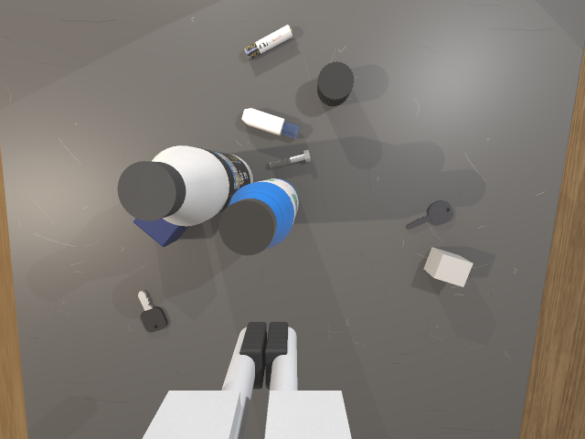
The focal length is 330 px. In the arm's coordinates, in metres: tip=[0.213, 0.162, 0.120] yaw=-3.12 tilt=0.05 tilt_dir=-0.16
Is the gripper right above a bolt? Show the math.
Bolt: pixel (292, 159)
Spot straight below the gripper: (294, 235)
Offset right in the image ≈ -0.001 m
Offset up in the image ≈ 0.073 m
Image right, in the arm's axes = (cos(yaw), sin(yaw)) = (cos(-3.12), sin(-3.12)) = (-1.000, -0.022)
Image up, in the arm's axes = (-sin(yaw), cos(yaw)) = (0.022, -1.000)
Move = offset right · image right + offset up · image up = -0.001 · (-1.000, -0.022) + 0.073 · (0.022, -1.000) = (0.003, -0.073) m
New position = tip + move = (0.213, 0.162) + (0.003, -0.073) = (0.216, 0.089) m
Length of the move = √(0.003² + (-0.073)²) = 0.073 m
Lined up (within 0.02 m)? 0.073 ≥ 0.02, so no
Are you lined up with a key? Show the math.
Key: pixel (435, 214)
Spot straight below the gripper: (294, 235)
Offset right in the image ≈ 0.134 m
Offset up in the image ≈ 0.022 m
Image right, in the arm's axes = (cos(yaw), sin(yaw)) = (cos(-3.12), sin(-3.12)) = (-1.000, -0.022)
Image up, in the arm's axes = (-sin(yaw), cos(yaw)) = (0.022, -1.000)
Move = offset right · image right + offset up · image up = 0.134 · (-1.000, -0.022) + 0.022 · (0.022, -1.000) = (-0.134, -0.025) m
New position = tip + move = (0.213, 0.162) + (-0.134, -0.025) = (0.079, 0.137) m
Length of the move = √((-0.134)² + (-0.025)²) = 0.136 m
Lined up (within 0.02 m)? 0.136 ≥ 0.02, so no
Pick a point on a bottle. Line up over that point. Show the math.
Bottle: pixel (257, 219)
Spot straight below the gripper: (294, 235)
Offset right in the image ≈ -0.012 m
Offset up in the image ≈ 0.038 m
Image right, in the arm's axes = (cos(yaw), sin(yaw)) = (cos(-3.12), sin(-3.12)) = (-1.000, -0.022)
Image up, in the arm's axes = (-sin(yaw), cos(yaw)) = (0.022, -1.000)
Move = offset right · image right + offset up · image up = -0.012 · (-1.000, -0.022) + 0.038 · (0.022, -1.000) = (0.013, -0.038) m
New position = tip + move = (0.213, 0.162) + (0.013, -0.038) = (0.226, 0.124) m
Length of the move = √(0.013² + (-0.038)²) = 0.040 m
Already lined up (within 0.02 m)? 0.040 ≥ 0.02, so no
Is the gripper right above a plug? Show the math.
Plug: pixel (270, 123)
Spot straight below the gripper: (294, 235)
Offset right in the image ≈ -0.021 m
Offset up in the image ≈ 0.105 m
Image right, in the arm's axes = (cos(yaw), sin(yaw)) = (cos(-3.12), sin(-3.12)) = (-1.000, -0.022)
Image up, in the arm's axes = (-sin(yaw), cos(yaw)) = (0.022, -1.000)
Move = offset right · image right + offset up · image up = -0.021 · (-1.000, -0.022) + 0.105 · (0.022, -1.000) = (0.023, -0.105) m
New position = tip + move = (0.213, 0.162) + (0.023, -0.105) = (0.236, 0.057) m
Length of the move = √(0.023² + (-0.105)²) = 0.107 m
Lined up (within 0.02 m)? 0.107 ≥ 0.02, so no
